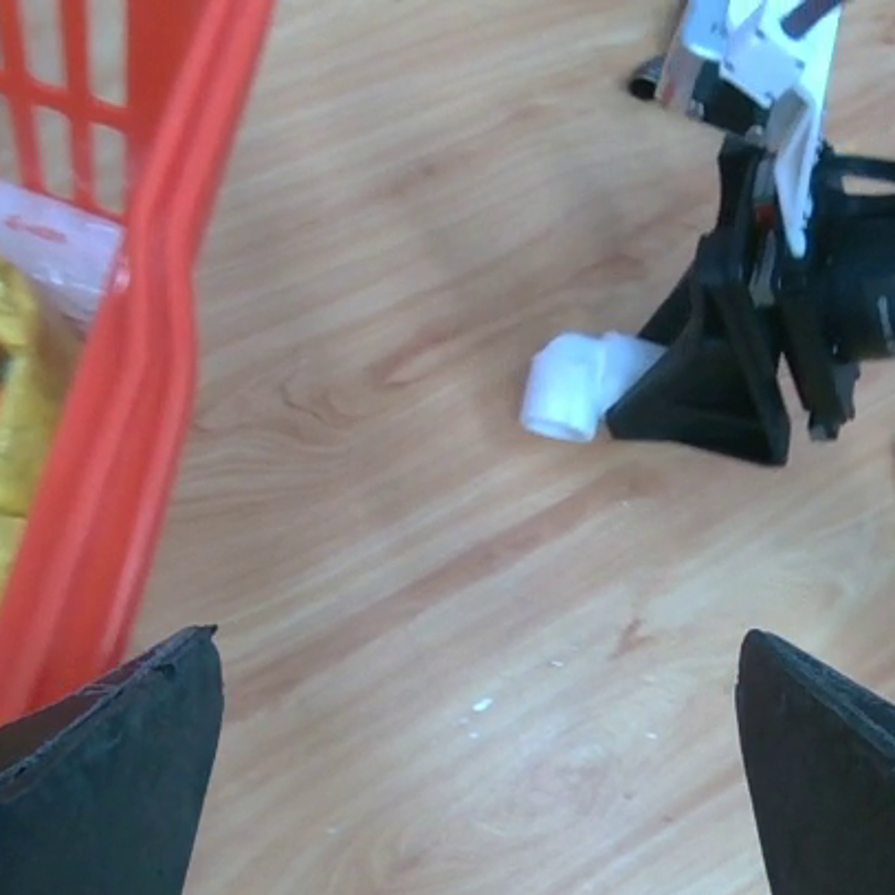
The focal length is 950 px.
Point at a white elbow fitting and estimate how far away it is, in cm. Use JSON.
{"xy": [588, 368], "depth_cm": 40.2}
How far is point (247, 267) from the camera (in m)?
0.423
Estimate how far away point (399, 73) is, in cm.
46.2
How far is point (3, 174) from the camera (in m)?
0.281
